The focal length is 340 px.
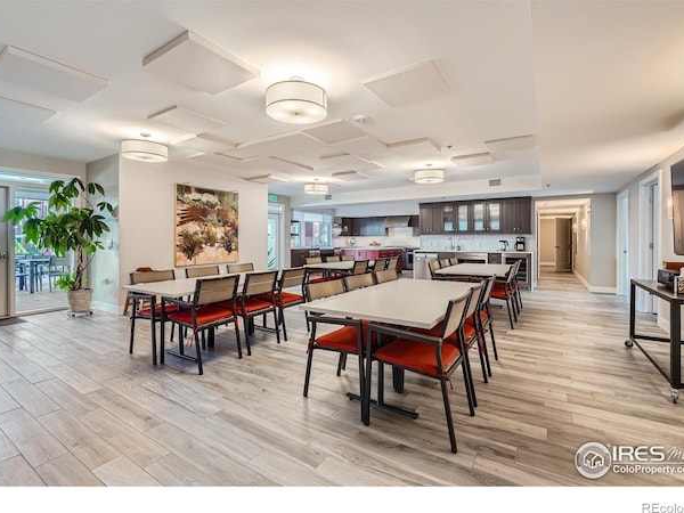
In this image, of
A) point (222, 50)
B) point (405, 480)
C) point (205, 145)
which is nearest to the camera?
point (405, 480)

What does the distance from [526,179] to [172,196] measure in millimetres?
6844

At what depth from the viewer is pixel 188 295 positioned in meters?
3.05

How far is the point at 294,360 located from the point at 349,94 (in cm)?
253

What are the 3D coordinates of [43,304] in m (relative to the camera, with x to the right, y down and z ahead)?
(-5.16, 0.84, 6.04)

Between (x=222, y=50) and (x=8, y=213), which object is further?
(x=8, y=213)

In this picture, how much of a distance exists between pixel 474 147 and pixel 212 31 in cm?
382

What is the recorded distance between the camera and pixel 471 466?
67.0 inches

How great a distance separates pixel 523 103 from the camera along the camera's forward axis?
3.24 meters

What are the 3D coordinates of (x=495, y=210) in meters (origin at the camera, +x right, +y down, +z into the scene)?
(3.82, -1.15, 8.39)

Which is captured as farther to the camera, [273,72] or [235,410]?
[273,72]

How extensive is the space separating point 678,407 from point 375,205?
1009cm

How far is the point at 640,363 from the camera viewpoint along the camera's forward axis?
3077 mm

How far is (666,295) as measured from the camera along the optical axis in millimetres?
2496

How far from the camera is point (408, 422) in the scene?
7.01ft

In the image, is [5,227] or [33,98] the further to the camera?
[5,227]

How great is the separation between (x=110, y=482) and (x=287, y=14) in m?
2.66

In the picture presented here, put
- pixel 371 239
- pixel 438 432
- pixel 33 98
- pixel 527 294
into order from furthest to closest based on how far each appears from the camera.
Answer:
pixel 371 239, pixel 527 294, pixel 33 98, pixel 438 432

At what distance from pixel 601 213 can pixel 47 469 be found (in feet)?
30.4

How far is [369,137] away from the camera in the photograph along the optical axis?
4227 millimetres

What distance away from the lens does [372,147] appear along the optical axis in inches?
184

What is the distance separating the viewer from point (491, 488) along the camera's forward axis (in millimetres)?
1552

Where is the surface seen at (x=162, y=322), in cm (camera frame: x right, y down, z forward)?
(-165, 60, 318)
